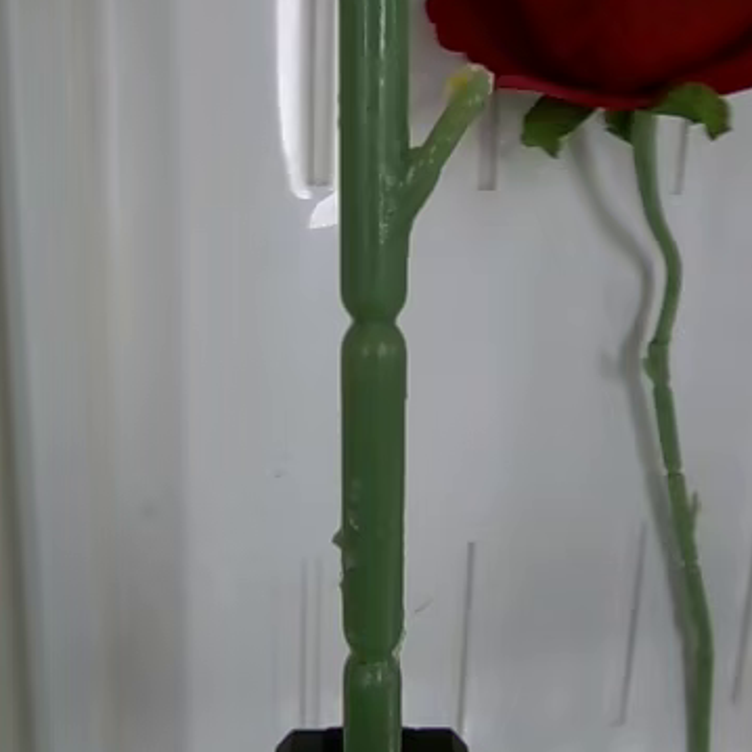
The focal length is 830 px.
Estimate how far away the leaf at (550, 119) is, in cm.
21.7
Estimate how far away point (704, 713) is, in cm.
28.8
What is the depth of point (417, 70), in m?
0.218
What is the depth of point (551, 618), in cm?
26.5
